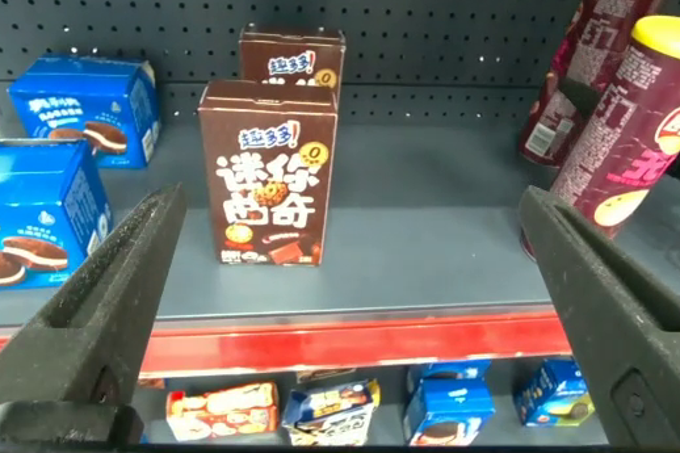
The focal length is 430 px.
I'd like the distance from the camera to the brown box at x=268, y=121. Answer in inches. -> 11 inches
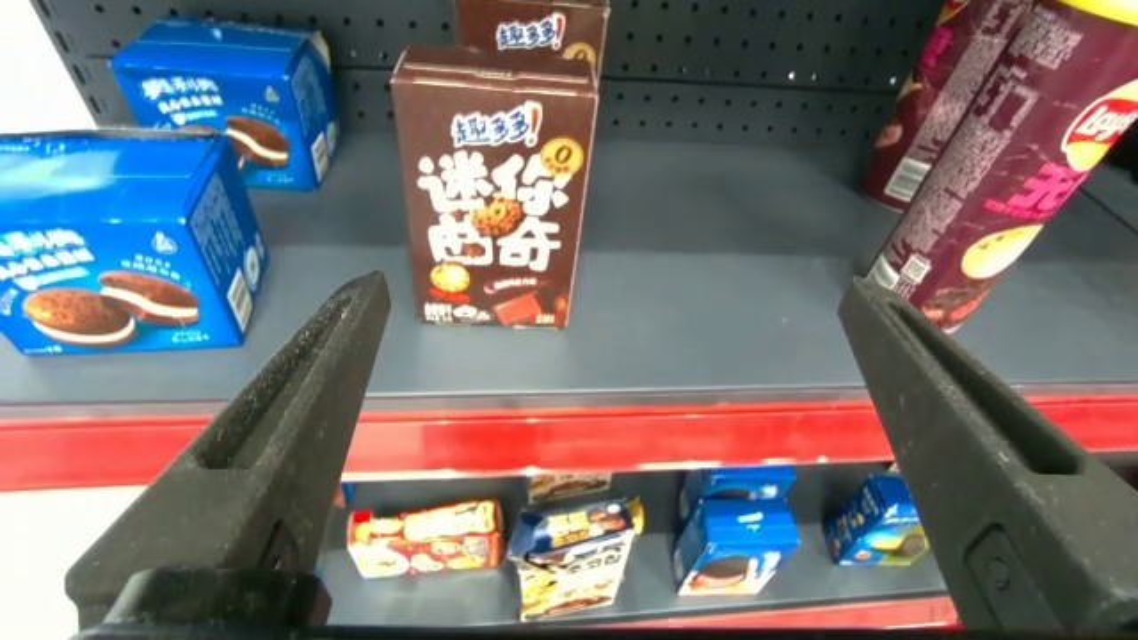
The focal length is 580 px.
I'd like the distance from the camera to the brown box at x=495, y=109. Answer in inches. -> 10 inches
